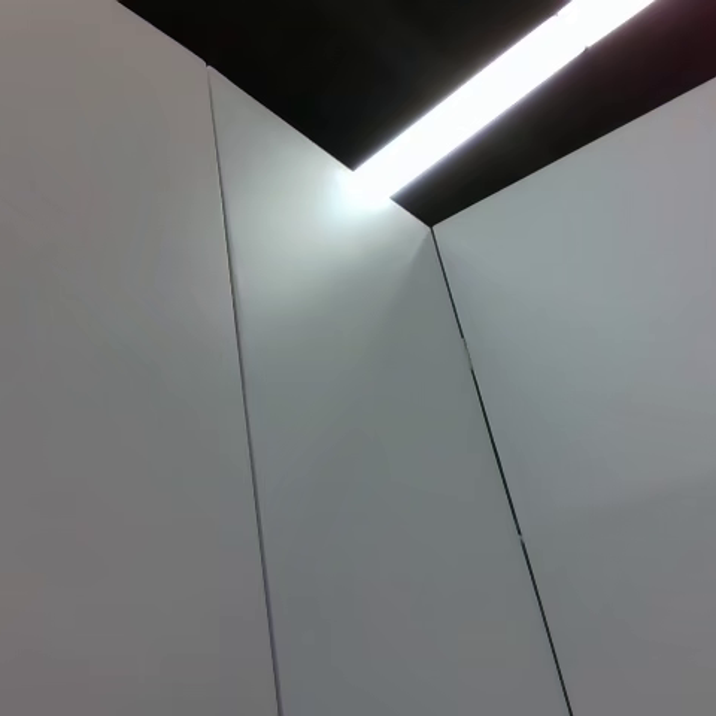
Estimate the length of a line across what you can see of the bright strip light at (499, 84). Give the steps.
Real span ≈ 12.7 cm
Endpoints: (486, 67), (514, 104)
Span in the image = √((514 − 486)² + (104 − 67)²) = 46 px
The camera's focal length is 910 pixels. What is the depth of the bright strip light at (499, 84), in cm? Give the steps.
Depth = focal length × real span / span in the image = 910 × 12.7 / 46 = 251.2 cm
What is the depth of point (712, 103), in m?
1.026
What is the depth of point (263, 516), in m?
0.650
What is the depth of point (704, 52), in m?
2.779
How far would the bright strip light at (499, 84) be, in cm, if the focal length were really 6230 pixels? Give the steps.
Depth = focal length × real span / span in the image = 6230 × 12.7 / 46 = 1720.0 cm
